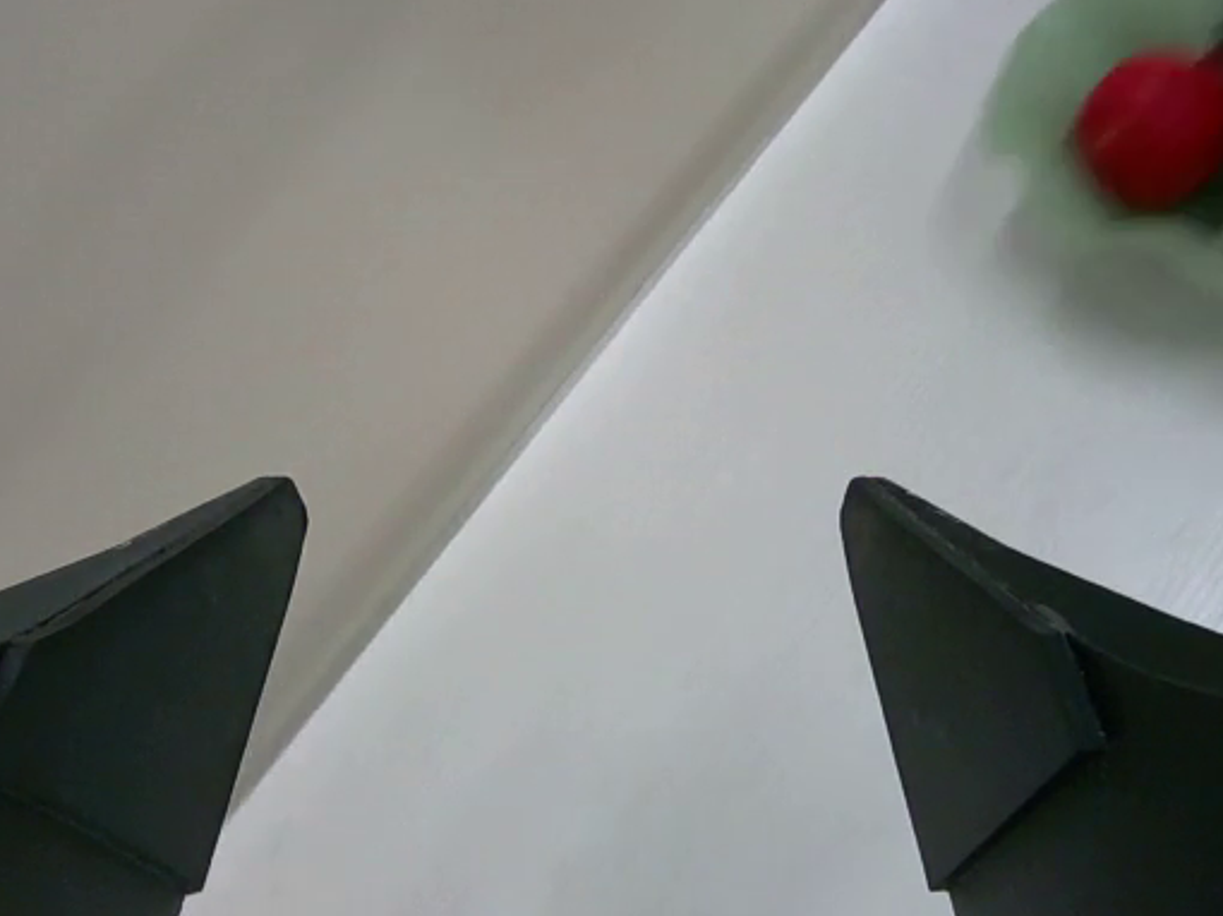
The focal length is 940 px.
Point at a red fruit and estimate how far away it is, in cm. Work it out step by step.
Position in the image: (1154, 130)
Endpoints: (1106, 188), (1215, 60)
Size in the image = sqrt((1215 - 1106)^2 + (188 - 60)^2) = 168 px
Real size ≈ 7.0 cm
Distance from the camera = focal length * real size / size in the image = 940 * 7.0 / 168 = 39.2 cm
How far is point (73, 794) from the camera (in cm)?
8.8
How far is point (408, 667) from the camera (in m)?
0.547
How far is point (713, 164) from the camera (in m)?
0.639
